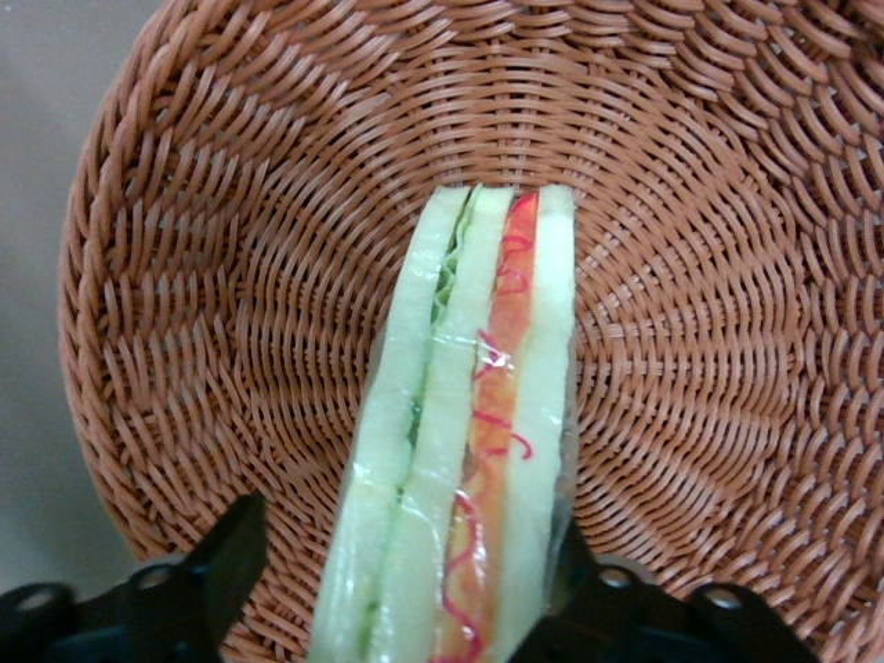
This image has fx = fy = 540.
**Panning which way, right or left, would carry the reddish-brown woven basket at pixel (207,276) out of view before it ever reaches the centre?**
right

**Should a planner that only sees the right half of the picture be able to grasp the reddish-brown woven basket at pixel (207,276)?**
no

